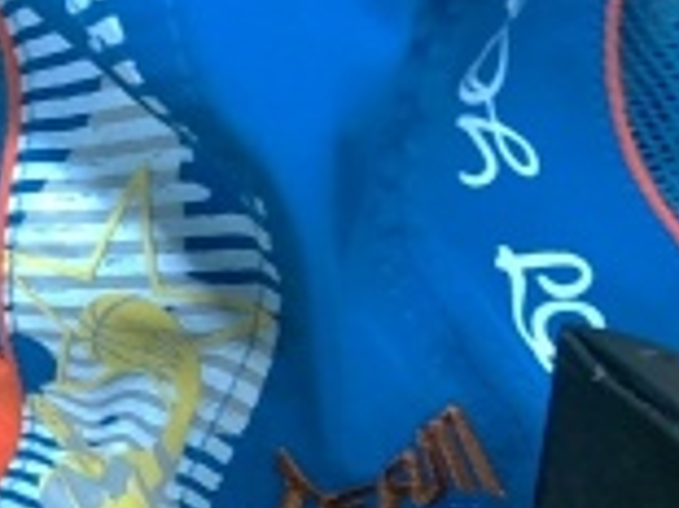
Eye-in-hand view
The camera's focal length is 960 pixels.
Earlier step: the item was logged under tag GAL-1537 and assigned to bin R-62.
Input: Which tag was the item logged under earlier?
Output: GAL-1537
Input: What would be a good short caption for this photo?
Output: Blue surface with sporty graphics
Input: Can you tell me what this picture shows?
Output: It is a blurry close-up of a bright blue surface with a striped white-and-blue area bearing a yellow star and basketball design, pale looping script, brown lettering at the bottom, and a dark blocky shape in the lower right corner.
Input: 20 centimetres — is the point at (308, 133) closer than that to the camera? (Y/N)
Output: Y
